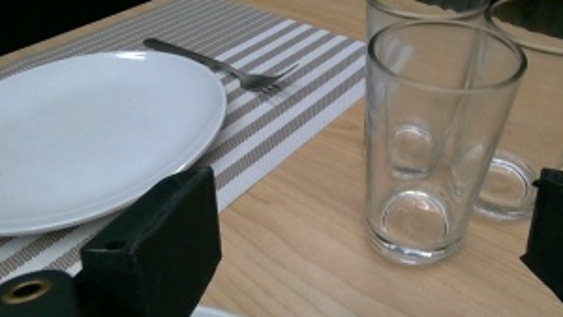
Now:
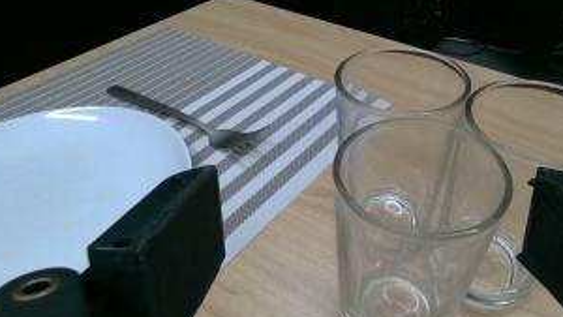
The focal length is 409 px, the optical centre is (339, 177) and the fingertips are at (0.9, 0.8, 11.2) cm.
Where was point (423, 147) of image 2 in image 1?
[447, 54]
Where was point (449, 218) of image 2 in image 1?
[462, 144]
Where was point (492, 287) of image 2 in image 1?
[506, 200]
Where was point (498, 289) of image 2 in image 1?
[511, 202]
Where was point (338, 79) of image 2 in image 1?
out of view
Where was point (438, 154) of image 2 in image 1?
[461, 59]
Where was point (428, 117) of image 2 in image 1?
[453, 22]
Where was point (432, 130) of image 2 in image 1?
[457, 34]
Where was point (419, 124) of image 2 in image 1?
[444, 26]
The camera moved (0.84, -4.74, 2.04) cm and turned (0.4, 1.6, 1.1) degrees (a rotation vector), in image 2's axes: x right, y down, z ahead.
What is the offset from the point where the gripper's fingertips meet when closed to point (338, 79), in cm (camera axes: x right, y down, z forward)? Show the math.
In image 1: out of view, so can't triangulate
Depth ≈ 18.9 cm
Right of the camera = (x − centre x) × depth ÷ focal length = (338 − 339) × 18.9 ÷ 409 = 0.0 cm
Down from the camera = (y − centre y) × depth ÷ focal length = (79 − 177) × 18.9 ÷ 409 = -4.5 cm
From the fingertips = (right, down, depth) − fingertips = (0.0, -4.5, 18.9) − (0.9, 0.8, 11.2) = (-0.9, -5.3, 7.7) cm
Between the fingers? no
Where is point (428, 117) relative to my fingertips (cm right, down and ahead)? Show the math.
In image 1: (453, 22)
Lens distortion: small
Without the rotation = (453, 22) rotated by (-0.4, -1.6, -1.1) degrees = (438, 24)
Parallax in y = 24 − 117 = -93 px
Pixels from centre = 24 − 177 = -153 px
Depth = (focal length × move down − pixels from centre × move ahead) ÷ parallax = (409 × (-4.74) − (-153) × 2.04) ÷ (-93) = (-1938.66 − (-312.12)) ÷ (-93) = -1626.54 ÷ (-93) = 17.5 cm
Right of the camera = (x − centre x) × depth ÷ focal length = (428 − 339) × 17.5 ÷ 409 = 3.8 cm
Down from the camera = (y − centre y) × depth ÷ focal length = (117 − 177) × 17.5 ÷ 409 = -2.6 cm
From the fingertips = (right, down, depth) − fingertips = (3.8, -2.6, 17.5) − (0.9, 0.8, 11.2) = (2.9, -3.4, 6.3) cm
Between the fingers? no
